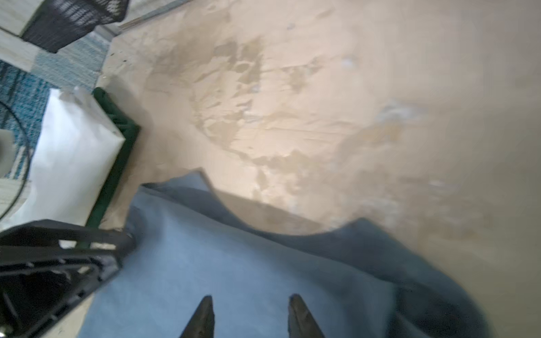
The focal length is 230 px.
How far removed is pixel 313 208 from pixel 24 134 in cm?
63.5

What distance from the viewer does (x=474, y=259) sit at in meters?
0.104

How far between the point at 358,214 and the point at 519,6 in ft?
0.384

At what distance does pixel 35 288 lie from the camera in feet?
0.451

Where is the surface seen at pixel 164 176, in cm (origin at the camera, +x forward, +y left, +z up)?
(24.3, 11.7, -0.9)

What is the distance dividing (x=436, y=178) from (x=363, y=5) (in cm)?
12.0

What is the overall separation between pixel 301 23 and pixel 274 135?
0.091 m

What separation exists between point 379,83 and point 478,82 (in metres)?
0.044

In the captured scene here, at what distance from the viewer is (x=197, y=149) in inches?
8.82

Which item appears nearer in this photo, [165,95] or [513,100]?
[513,100]

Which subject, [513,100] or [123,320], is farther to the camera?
[123,320]

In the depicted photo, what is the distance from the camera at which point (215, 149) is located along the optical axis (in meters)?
0.210

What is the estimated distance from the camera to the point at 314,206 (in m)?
0.147

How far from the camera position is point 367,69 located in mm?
153

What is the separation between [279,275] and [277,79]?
140 mm

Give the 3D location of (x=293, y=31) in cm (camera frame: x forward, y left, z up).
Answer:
(19.6, -1.8, 10.6)

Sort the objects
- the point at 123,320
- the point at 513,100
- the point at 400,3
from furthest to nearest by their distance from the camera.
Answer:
1. the point at 123,320
2. the point at 400,3
3. the point at 513,100

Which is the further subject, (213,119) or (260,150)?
(213,119)

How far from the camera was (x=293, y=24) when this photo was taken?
198 mm

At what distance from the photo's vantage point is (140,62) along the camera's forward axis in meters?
0.363

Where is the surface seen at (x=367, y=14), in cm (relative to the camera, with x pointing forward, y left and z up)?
(16.4, -6.4, 9.6)

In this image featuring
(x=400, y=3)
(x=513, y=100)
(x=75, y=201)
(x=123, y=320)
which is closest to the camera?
(x=513, y=100)

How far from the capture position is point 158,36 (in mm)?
347
